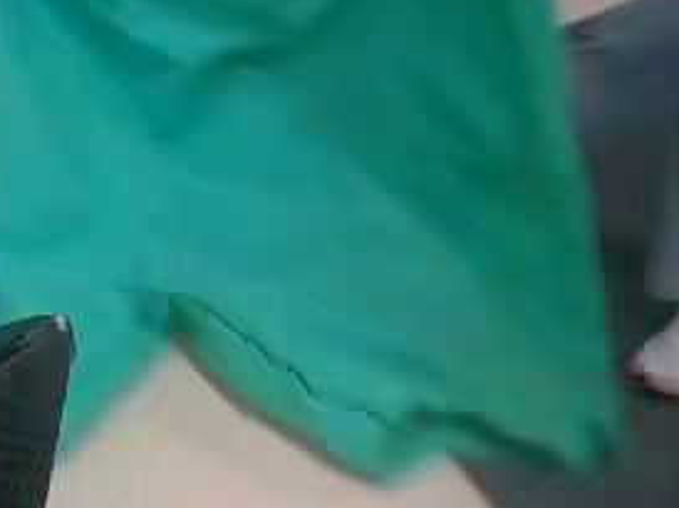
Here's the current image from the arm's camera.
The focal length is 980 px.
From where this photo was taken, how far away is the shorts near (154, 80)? Relative to the camera, the shorts near (154, 80) sits at a depth of 404mm.
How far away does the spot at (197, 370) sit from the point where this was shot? The estimated depth of the spot at (197, 370) from the camera is 329mm.
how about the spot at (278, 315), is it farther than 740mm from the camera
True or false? false
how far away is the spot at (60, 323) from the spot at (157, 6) The vector from the spot at (157, 6) to the spot at (60, 323) has a length of 318mm.
